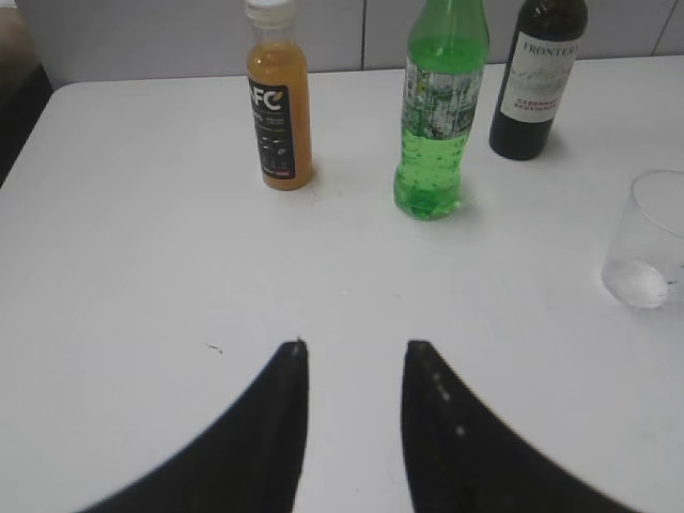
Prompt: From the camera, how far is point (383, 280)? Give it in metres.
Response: Point (383, 280) appears at a camera distance of 0.464 metres.

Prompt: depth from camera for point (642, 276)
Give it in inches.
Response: The camera sees point (642, 276) at a depth of 17.1 inches.

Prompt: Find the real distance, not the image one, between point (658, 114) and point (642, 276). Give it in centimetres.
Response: The distance separating point (658, 114) and point (642, 276) is roughly 33.6 centimetres.

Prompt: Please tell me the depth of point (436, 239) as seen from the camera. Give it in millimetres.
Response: Relative to the camera, point (436, 239) sits at a depth of 501 millimetres.

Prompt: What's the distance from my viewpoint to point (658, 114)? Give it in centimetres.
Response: The distance from the camera to point (658, 114) is 66.8 centimetres.

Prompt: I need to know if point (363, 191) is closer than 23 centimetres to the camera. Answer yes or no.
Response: No

